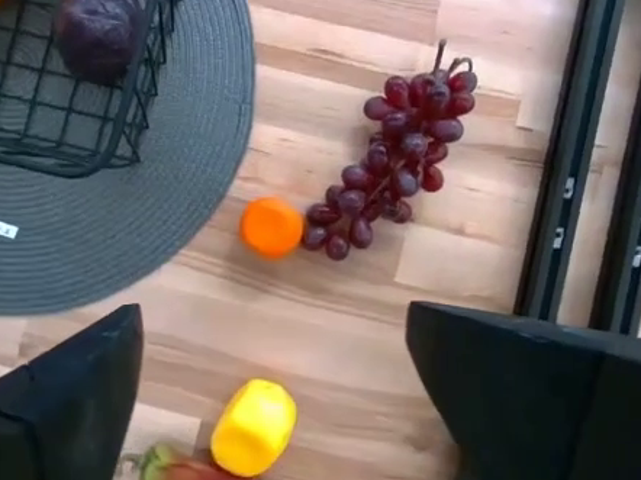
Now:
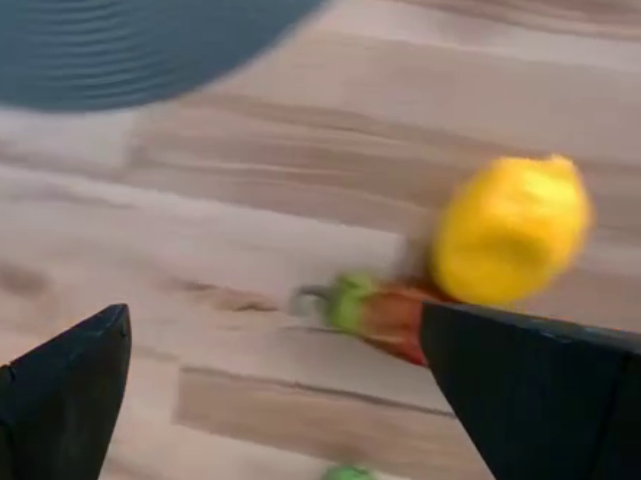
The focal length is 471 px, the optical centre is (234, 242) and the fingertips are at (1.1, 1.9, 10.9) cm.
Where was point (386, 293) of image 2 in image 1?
[177, 464]
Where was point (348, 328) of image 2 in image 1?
out of view
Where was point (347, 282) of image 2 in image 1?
[154, 453]
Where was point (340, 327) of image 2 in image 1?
out of view
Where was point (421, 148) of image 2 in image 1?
[216, 364]
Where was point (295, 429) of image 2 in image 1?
out of view
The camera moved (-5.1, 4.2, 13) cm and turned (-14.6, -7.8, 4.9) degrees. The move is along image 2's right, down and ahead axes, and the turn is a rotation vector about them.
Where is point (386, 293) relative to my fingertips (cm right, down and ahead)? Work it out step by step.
Same point in image 1: (177, 464)
Lens distortion: small
Without the rotation = (177, 464) rotated by (14.6, 7.8, -4.9) degrees = (256, 331)
Disparity in x = 256 - 386 = -130 px
Pixels from centre = 256 - 234 = 22 px
Depth = (focal length * move right - pixels from centre * move ahead) / disparity = (471 * (-5.1) - 22 * 13) / (-130) = (-2402.1 - 286) / (-130) = -2688.1 / (-130) = 20.7 cm
Right of the camera = (x - centre x) * depth / focal length = (386 - 234) * 20.7 / 471 = 6.7 cm
Down from the camera = (y - centre y) * depth / focal length = (293 - 242) * 20.7 / 471 = 2.2 cm
From the fingertips = (right, down, depth) - fingertips = (6.7, 2.2, 20.7) - (1.1, 1.9, 10.9) = (5.6, 0.3, 9.8) cm
If I closed now, would that point be between the fingertips? no
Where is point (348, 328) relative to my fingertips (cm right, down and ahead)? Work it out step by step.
Same point in image 1: out of view, so can't triangulate
Depth ~ 21.5 cm
Right of the camera = (x - centre x) * depth / focal length = (348 - 234) * 21.5 / 471 = 5.2 cm
Down from the camera = (y - centre y) * depth / focal length = (328 - 242) * 21.5 / 471 = 3.9 cm
From the fingertips = (right, down, depth) - fingertips = (5.2, 3.9, 21.5) - (1.1, 1.9, 10.9) = (4.1, 2.0, 10.6) cm
If I closed now, would that point be between the fingertips? no
